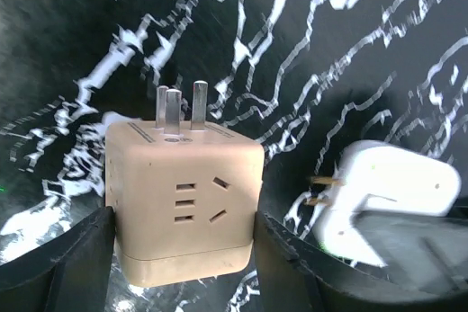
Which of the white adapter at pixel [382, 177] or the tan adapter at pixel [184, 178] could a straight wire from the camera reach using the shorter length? the tan adapter
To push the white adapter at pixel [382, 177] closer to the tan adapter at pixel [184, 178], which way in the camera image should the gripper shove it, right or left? left
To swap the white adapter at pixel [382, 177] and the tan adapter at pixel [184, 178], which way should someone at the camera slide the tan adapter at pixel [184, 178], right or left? right
